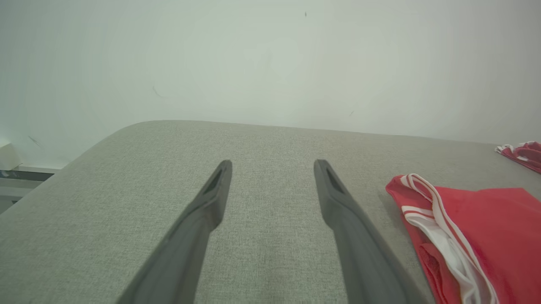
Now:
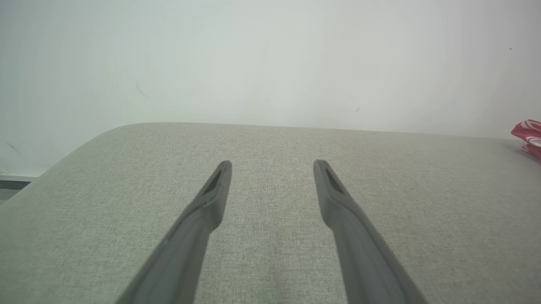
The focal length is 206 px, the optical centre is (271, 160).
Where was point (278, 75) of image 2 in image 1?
[280, 81]
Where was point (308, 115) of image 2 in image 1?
[306, 118]
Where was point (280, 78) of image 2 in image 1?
[281, 84]
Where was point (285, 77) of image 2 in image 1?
[285, 84]
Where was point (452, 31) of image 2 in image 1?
[435, 46]
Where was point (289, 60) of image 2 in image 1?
[290, 68]
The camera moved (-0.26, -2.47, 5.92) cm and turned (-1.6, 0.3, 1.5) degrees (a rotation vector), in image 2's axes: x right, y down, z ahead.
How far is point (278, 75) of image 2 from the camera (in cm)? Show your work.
Same point in image 1: (280, 81)
Lens distortion: small
With the camera's turn undone = (280, 81) rotated by (1.6, -0.3, -1.5) degrees = (277, 74)
Parallax in x = 277 - 278 = -1 px, too small to triangulate
Depth ≈ 53.1 cm
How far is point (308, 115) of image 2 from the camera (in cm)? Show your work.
Same point in image 1: (306, 118)
Lens distortion: small
With the camera's turn undone = (306, 118) rotated by (1.6, -0.3, -1.5) degrees = (304, 111)
Parallax in x = 304 - 308 = -4 px, too small to triangulate
Depth ≈ 58.9 cm
